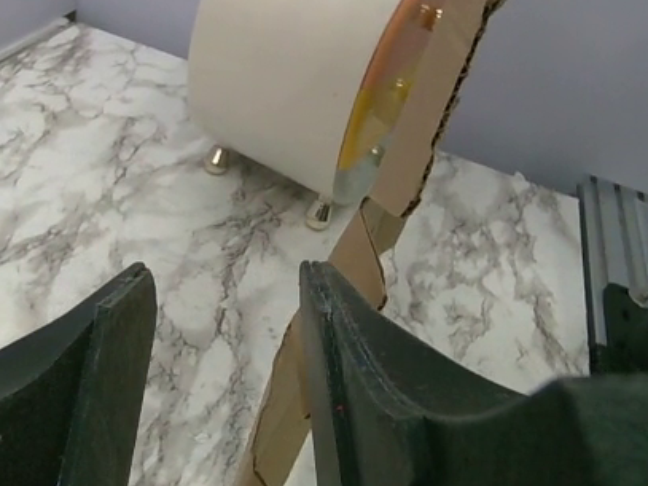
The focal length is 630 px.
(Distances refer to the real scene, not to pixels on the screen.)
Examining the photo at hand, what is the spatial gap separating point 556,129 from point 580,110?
0.036 m

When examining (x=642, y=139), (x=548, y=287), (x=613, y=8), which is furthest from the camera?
(x=642, y=139)

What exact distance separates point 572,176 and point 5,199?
673 millimetres

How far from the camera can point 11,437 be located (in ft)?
0.198

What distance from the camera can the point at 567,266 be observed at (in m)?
0.685

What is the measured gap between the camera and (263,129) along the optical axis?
560 millimetres

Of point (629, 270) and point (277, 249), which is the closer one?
point (277, 249)

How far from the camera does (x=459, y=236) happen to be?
678 millimetres

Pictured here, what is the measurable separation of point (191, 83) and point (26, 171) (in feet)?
0.612

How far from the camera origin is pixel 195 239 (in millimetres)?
571

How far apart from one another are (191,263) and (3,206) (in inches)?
7.13

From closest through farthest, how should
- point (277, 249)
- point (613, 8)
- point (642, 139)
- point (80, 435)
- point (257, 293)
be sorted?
point (80, 435)
point (257, 293)
point (277, 249)
point (613, 8)
point (642, 139)

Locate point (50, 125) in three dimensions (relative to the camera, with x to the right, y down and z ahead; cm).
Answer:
(-29.8, -12.8, 64.5)

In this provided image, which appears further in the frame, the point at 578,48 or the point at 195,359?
the point at 578,48

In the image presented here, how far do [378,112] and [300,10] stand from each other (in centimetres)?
11.1

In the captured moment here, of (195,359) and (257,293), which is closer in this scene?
(195,359)

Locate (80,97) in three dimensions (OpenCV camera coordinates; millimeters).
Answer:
(-285, -169, 695)

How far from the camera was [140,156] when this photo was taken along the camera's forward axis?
25.33 inches

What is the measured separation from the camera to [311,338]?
0.132 metres

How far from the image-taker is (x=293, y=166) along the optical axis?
579mm

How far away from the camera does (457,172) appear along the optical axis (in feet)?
2.535

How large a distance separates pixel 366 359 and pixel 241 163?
60.5 cm

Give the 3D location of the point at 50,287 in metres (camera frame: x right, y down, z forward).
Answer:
(-0.221, 0.036, 0.487)
